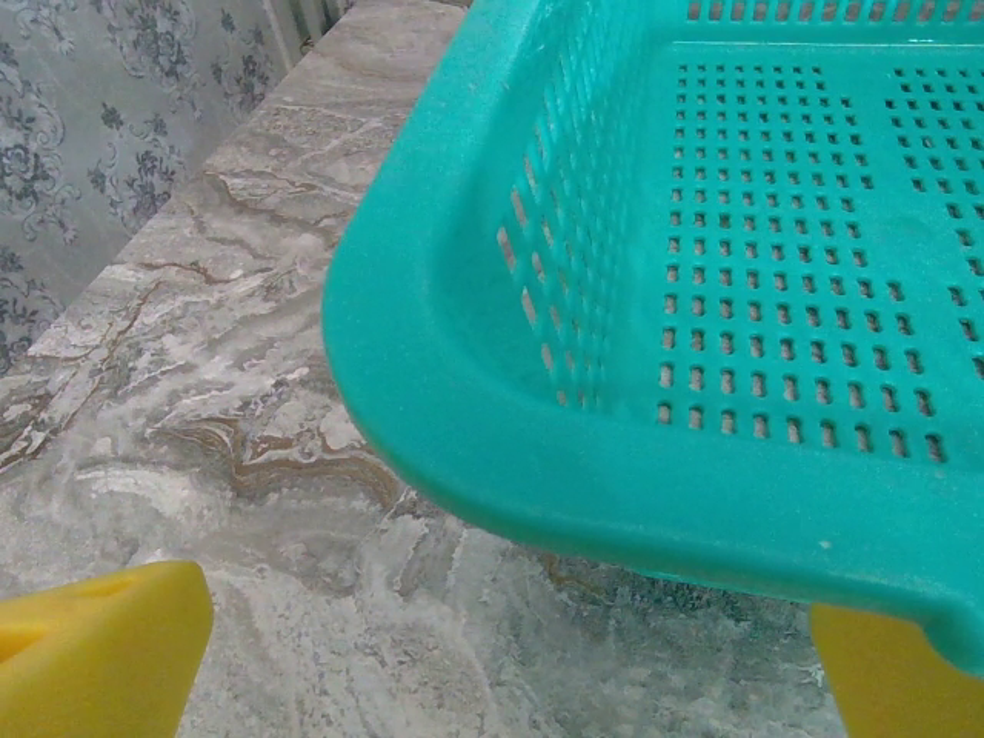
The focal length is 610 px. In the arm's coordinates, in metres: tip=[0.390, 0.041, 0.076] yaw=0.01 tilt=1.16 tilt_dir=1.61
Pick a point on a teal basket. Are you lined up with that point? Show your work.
Teal basket: at (654, 295)
Spot straight below the gripper: (508, 596)
Gap right in the image ~ 0.046 m
Gap up in the image ~ 0.118 m
Image right, in the arm's axes = (cos(yaw), sin(yaw)) = (cos(0.01), sin(0.01)) = (1.000, 0.010)
Image up, in the arm's axes = (-sin(yaw), cos(yaw)) = (-0.010, 1.000)
Move = gap right * image right + gap up * image up = 0.046 * (1.000, 0.010) + 0.118 * (-0.010, 1.000) = (0.045, 0.118) m
New position = tip + move = (0.390, 0.041) + (0.045, 0.118) = (0.435, 0.159) m
Length of the move = sqrt(0.045**2 + 0.118**2) = 0.126 m
Lined up (within 0.02 m)? 0.126 >= 0.02, so no
